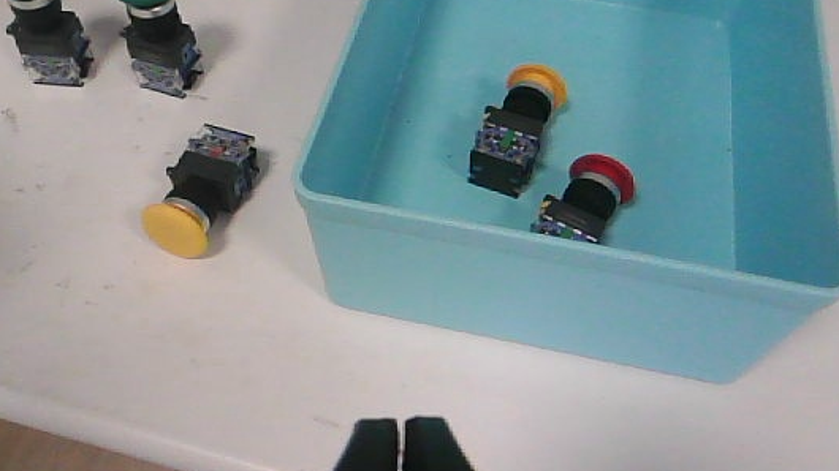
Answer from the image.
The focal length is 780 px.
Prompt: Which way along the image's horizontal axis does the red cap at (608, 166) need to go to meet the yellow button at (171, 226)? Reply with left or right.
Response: Left

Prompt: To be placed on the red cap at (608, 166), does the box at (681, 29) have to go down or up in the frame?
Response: Down

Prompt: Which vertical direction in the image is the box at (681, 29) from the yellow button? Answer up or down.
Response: Up

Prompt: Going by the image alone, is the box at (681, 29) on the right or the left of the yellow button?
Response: Right

